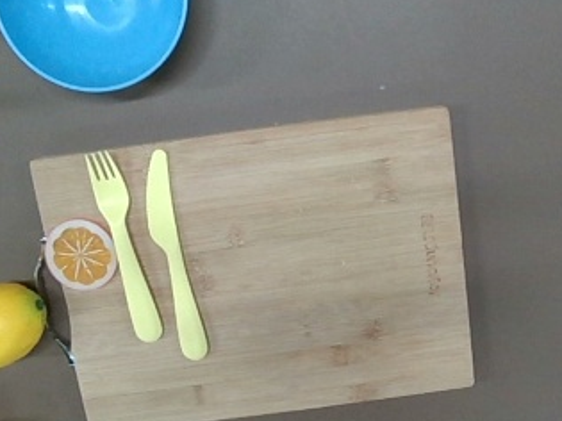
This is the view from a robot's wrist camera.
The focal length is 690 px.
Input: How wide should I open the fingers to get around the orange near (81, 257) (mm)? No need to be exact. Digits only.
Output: 55
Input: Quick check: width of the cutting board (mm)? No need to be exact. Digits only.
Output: 323
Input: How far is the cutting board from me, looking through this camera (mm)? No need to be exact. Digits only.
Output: 554
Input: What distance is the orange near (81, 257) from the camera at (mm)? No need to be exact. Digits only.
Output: 548
